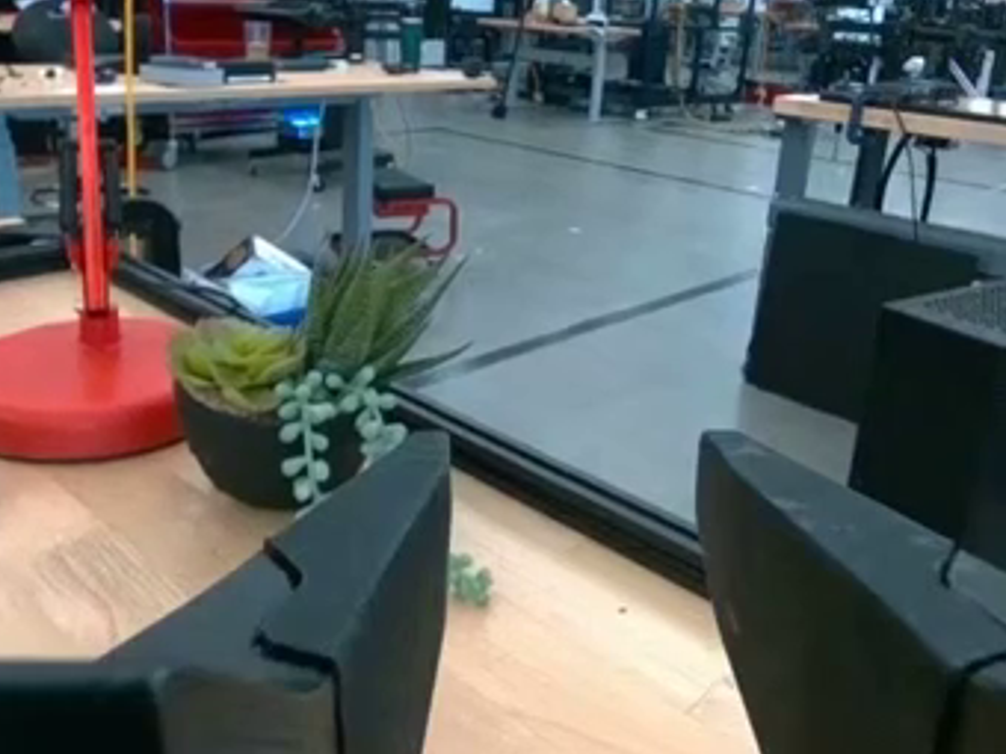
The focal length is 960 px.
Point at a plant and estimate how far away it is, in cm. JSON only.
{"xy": [232, 356], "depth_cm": 43.3}
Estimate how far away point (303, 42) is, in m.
3.372
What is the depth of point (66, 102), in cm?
227.2
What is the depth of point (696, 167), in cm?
520.6
